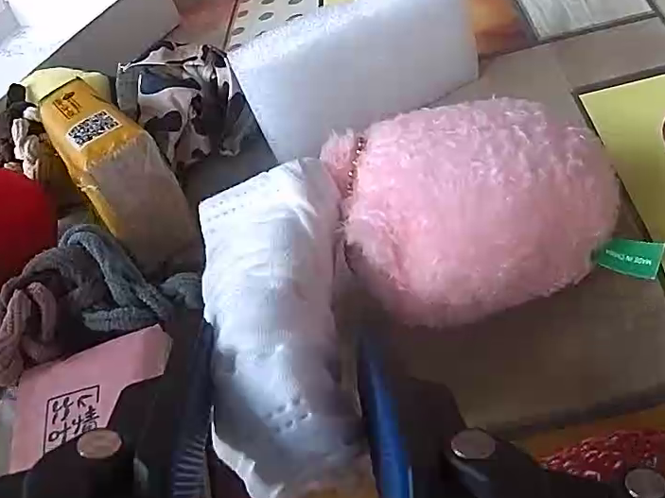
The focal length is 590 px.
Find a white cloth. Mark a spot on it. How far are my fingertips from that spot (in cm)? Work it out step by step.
Where the fingertips would meet: at (290, 345), depth: about 12.9 cm
White cloth: at (284, 416), depth: about 9.3 cm
Forward = object depth - fingertip depth = 9.3 - 12.9 = -3.6 cm
Right of the fingertips: about -0.1 cm
Down from the fingertips: about 0.2 cm
Straight-line distance = sqrt(forward^2 + right^2 + down^2) = sqrt((-3.6)^2 + (-0.1)^2 + 0.2^2) = 3.6 cm
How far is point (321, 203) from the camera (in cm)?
12.8
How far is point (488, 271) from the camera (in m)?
0.120
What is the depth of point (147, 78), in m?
0.239
